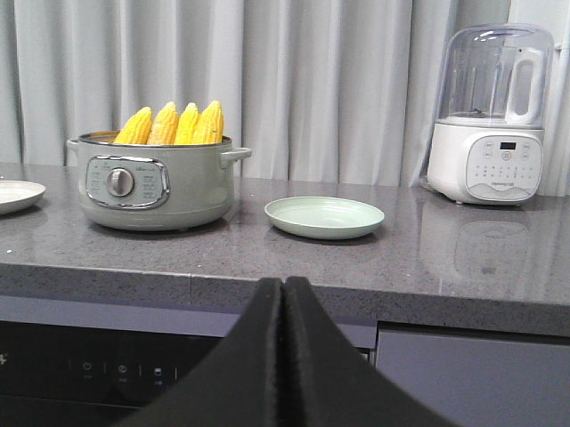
What is the length of the white kitchen appliance at its widest or tallest, whichever is longer?

35.7 cm

Compute the depth of the corn in camera coordinates.

78.6 cm

